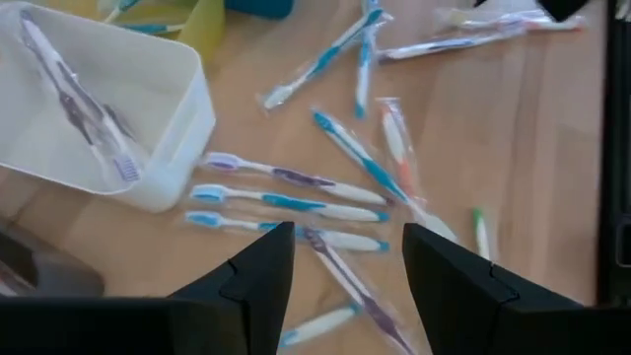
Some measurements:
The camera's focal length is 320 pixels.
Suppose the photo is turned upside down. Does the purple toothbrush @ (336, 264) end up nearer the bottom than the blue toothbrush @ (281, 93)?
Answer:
no
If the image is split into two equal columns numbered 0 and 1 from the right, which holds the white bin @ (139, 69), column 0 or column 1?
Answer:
column 1
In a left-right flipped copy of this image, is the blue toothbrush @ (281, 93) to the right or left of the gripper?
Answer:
right
